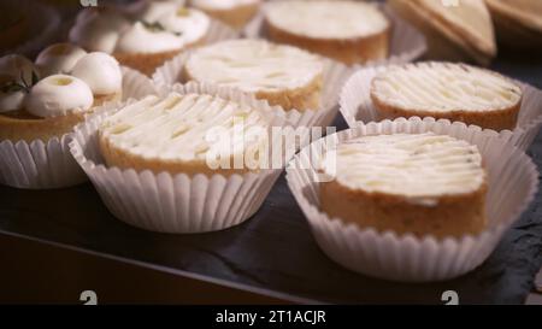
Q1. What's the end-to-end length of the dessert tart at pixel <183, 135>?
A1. It comes to about 7.5 cm.

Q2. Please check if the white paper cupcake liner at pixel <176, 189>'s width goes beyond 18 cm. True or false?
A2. false

